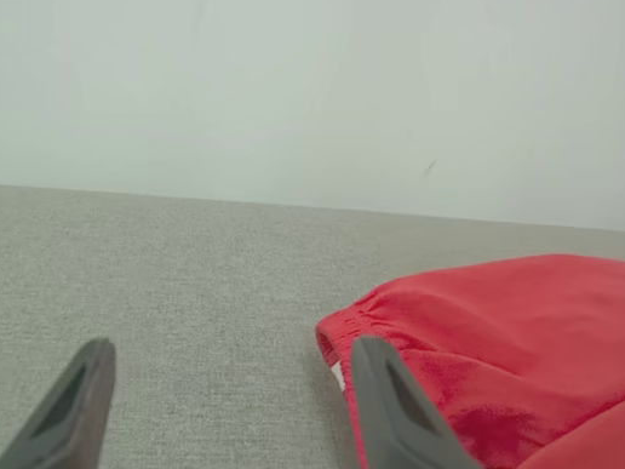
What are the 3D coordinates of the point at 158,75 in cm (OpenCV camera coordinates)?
(-16.1, -16.3, 62.7)

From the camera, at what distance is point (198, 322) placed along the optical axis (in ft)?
1.000

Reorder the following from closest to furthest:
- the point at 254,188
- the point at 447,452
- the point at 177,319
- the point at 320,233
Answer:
the point at 447,452 < the point at 177,319 < the point at 320,233 < the point at 254,188

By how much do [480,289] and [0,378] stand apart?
0.811 ft

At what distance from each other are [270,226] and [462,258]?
0.452ft

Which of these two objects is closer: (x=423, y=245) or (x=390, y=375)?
(x=390, y=375)

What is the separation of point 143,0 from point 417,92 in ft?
0.980

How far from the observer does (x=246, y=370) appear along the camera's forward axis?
27.9 centimetres

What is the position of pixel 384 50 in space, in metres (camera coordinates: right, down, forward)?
(0.070, -0.187, 0.665)

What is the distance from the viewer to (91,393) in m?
0.089

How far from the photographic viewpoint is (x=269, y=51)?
0.643 meters

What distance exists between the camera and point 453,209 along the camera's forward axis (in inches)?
29.43

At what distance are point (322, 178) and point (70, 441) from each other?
0.634 metres

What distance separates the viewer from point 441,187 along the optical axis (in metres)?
0.734

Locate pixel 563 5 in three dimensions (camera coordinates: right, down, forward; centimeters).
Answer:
(25.2, -22.9, 68.3)

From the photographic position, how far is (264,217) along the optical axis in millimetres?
457

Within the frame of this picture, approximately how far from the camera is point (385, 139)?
0.700 metres

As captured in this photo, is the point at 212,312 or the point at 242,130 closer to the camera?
the point at 212,312

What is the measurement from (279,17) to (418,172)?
0.756 ft

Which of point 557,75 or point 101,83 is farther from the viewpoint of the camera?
point 557,75

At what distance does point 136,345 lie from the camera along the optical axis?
0.280m

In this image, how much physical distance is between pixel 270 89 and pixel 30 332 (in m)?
0.439

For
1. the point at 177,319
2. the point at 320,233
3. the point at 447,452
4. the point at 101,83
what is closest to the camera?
the point at 447,452
